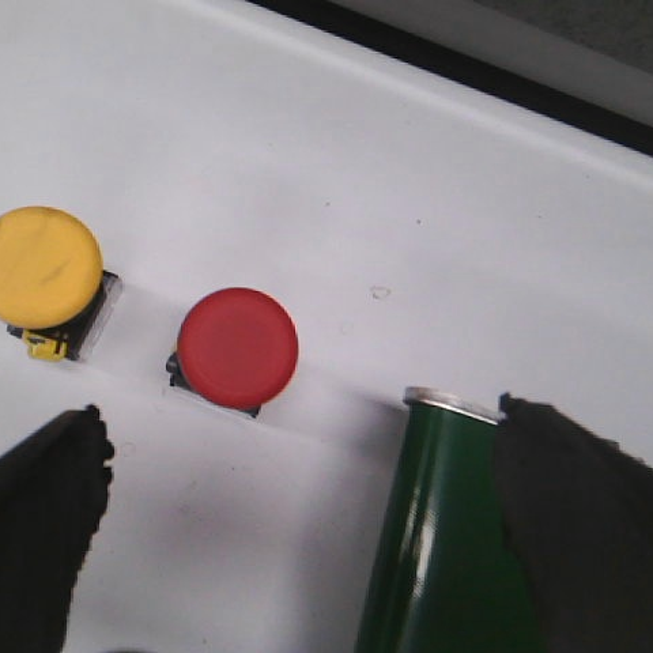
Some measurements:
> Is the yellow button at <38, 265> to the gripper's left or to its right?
left
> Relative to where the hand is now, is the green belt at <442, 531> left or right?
right
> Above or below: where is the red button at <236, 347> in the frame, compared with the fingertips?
above
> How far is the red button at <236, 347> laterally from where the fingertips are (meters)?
left 0.019 meters
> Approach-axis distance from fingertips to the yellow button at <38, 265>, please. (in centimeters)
around 10.0 centimeters
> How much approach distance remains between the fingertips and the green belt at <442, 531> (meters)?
around 0.079 meters
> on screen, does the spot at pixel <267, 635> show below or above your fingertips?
below
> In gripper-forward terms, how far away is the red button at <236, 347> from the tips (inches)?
around 3.8 inches
